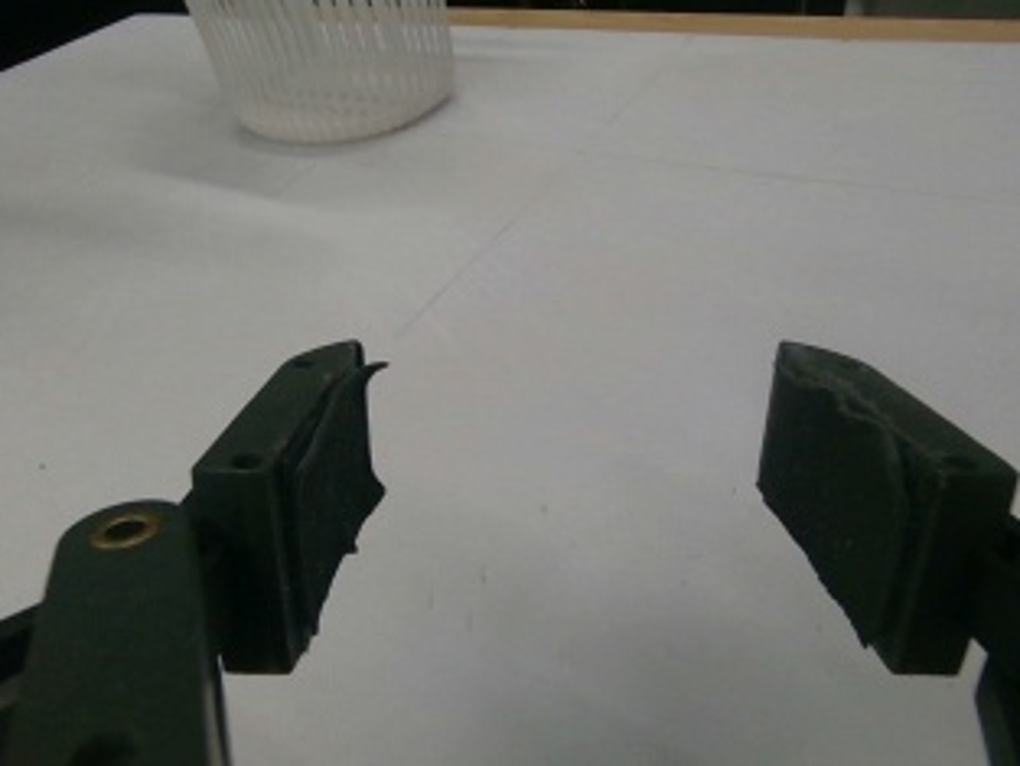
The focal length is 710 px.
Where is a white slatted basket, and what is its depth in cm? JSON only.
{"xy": [330, 53], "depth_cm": 31.4}
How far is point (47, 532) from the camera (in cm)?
19.0
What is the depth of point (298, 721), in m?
0.14
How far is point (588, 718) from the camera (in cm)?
13.6
